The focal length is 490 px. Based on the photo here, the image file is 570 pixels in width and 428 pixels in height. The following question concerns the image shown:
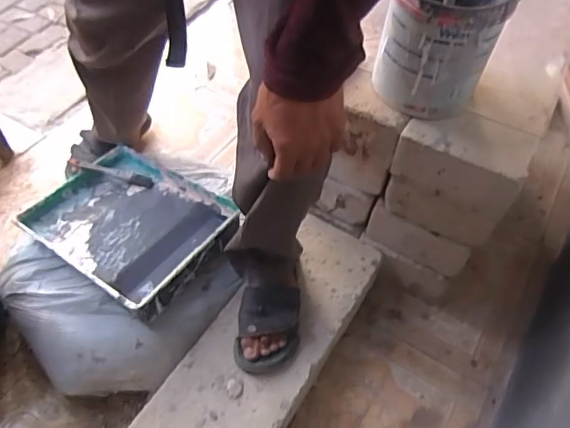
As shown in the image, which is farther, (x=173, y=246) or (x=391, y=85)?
(x=173, y=246)

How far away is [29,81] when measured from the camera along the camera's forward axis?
172.6 cm

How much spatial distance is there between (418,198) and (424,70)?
0.232m

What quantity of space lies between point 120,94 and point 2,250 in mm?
466

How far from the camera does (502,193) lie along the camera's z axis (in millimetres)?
747

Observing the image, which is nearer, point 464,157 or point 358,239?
point 464,157

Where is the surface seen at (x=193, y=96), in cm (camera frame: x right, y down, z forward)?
(-26.2, -33.8, 140.5)

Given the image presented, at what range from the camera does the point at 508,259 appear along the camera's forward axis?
3.764ft

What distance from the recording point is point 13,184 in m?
1.188

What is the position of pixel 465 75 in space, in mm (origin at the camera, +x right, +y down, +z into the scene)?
(272, -208, 729)

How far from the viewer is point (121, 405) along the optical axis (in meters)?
0.881

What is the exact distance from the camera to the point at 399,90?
775 millimetres

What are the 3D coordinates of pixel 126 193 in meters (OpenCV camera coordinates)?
(-0.334, -0.044, 1.030)

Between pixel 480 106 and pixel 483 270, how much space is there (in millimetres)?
461

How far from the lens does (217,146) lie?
1293mm

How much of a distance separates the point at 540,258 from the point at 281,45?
0.956m

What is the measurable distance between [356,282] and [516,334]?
0.365 m

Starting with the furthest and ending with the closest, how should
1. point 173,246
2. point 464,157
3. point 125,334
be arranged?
point 173,246
point 125,334
point 464,157

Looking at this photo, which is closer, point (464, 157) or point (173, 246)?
point (464, 157)

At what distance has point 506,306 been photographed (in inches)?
41.56

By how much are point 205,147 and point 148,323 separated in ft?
1.884

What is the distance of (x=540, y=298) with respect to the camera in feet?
3.423

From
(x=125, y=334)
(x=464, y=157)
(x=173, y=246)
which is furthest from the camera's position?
(x=173, y=246)
